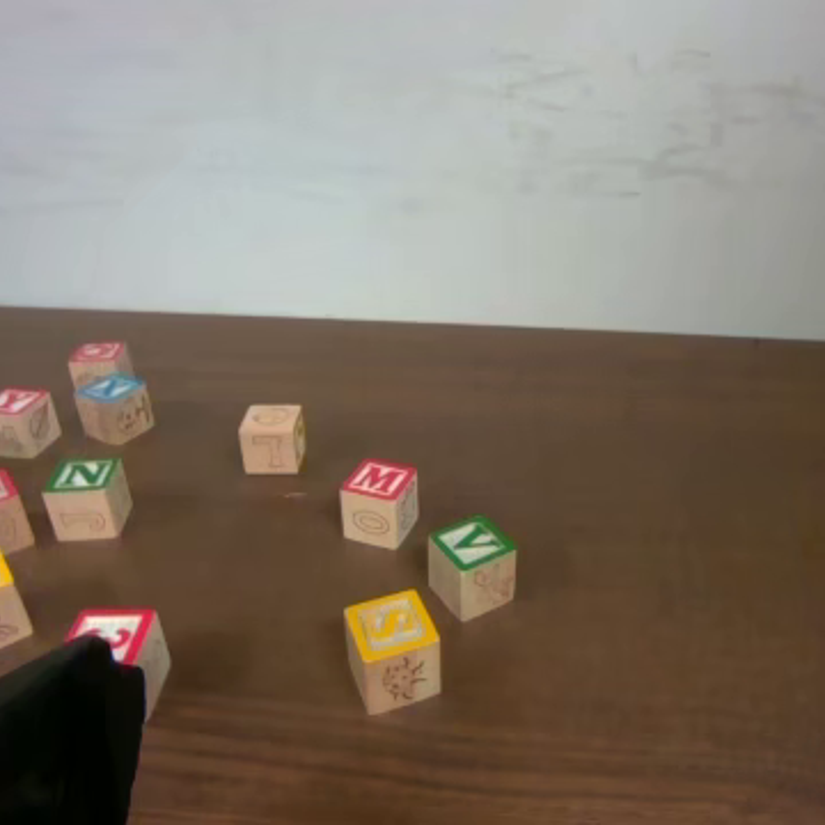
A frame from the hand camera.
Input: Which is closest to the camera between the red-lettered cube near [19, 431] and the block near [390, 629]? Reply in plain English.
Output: When the red-lettered cube near [19, 431] and the block near [390, 629] are compared by distance to the camera, the closer is the block.
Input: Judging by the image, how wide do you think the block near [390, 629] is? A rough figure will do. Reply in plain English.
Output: Width-wise, the block near [390, 629] comes in at 3 centimetres.
